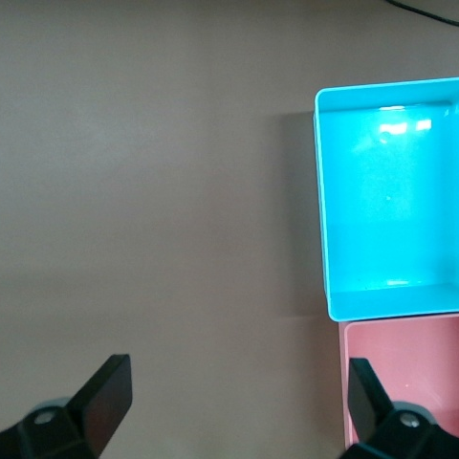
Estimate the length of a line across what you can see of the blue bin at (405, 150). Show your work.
Physical size ≈ 32.4 cm
Edges: (403, 82), (418, 313)
Size in the image = √((418 - 403)² + (313 - 82)²) = 231 px
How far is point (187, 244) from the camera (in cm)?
61.3
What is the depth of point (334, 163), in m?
0.59
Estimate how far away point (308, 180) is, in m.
0.60
